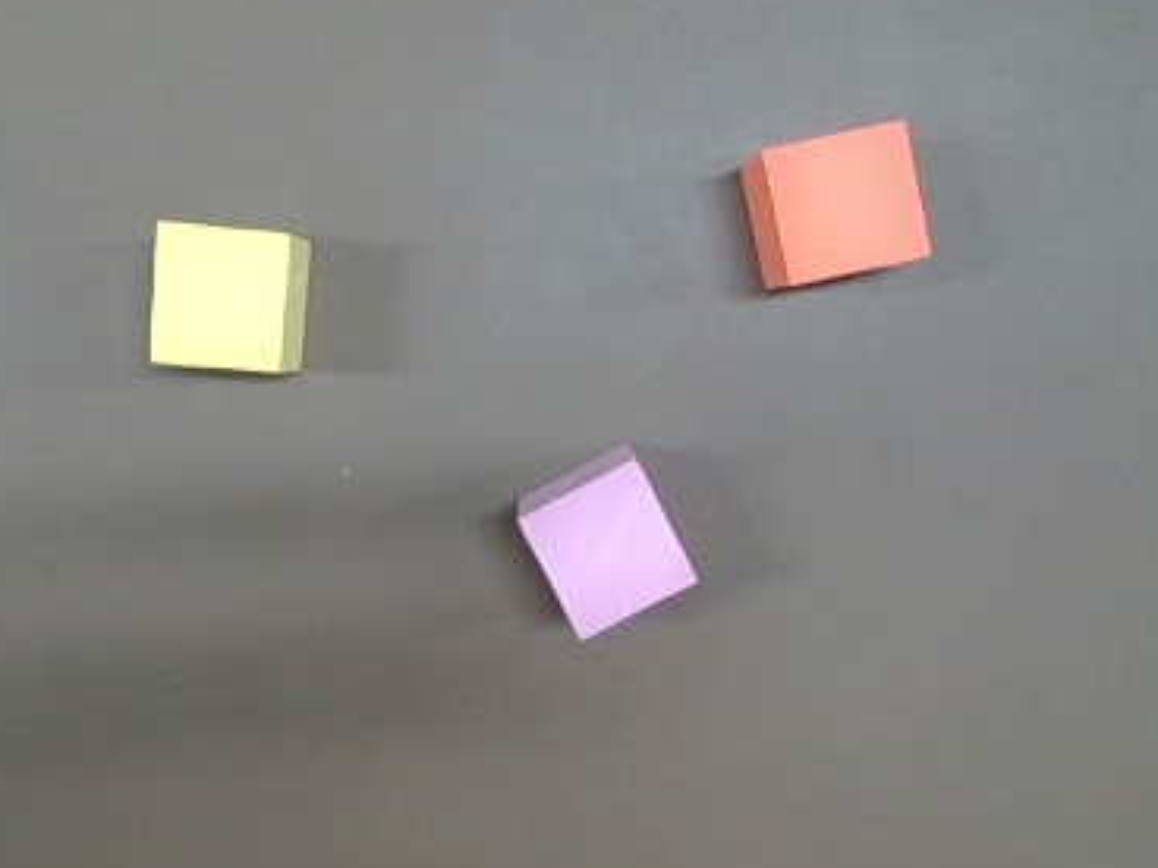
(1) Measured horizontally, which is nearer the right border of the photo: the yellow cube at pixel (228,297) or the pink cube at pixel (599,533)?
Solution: the pink cube
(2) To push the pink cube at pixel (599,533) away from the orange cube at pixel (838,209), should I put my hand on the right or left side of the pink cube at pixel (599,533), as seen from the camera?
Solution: right
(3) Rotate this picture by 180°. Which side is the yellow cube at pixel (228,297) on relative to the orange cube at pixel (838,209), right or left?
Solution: right
